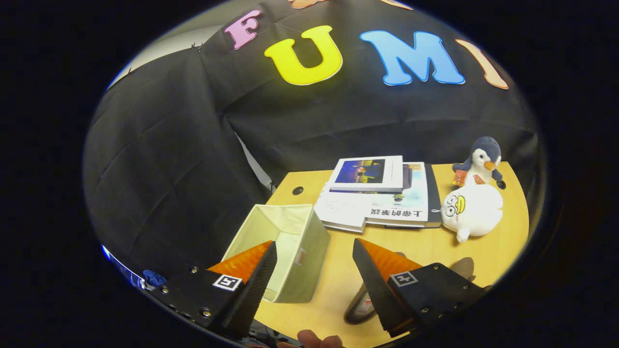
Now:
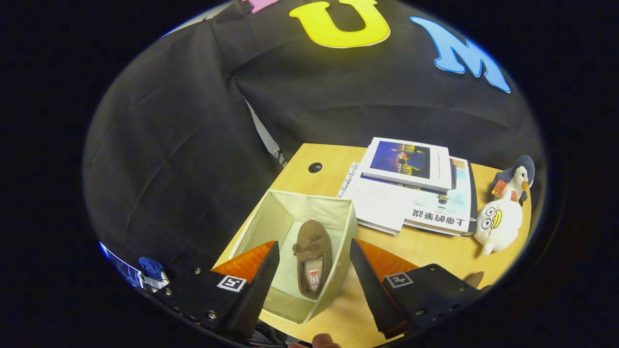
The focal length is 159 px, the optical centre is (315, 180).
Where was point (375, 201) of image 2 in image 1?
[339, 207]
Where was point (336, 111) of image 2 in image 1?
[311, 142]
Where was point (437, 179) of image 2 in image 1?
[389, 182]
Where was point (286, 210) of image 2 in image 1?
[272, 222]
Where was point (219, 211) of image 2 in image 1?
[219, 234]
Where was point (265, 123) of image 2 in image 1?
[256, 157]
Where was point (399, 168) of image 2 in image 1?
[357, 179]
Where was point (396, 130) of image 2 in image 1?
[361, 151]
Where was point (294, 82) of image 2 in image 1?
[274, 120]
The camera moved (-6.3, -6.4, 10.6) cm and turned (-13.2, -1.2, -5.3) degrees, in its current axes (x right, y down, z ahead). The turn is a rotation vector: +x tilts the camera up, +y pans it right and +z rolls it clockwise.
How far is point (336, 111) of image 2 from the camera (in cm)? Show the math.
Match in image 1: (311, 142)
Lens distortion: too large to triangulate
Depth by eye ≈ 58.3 cm
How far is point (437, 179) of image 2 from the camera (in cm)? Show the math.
Match in image 1: (389, 182)
Lens distortion: too large to triangulate
Depth by eye ≈ 29.1 cm
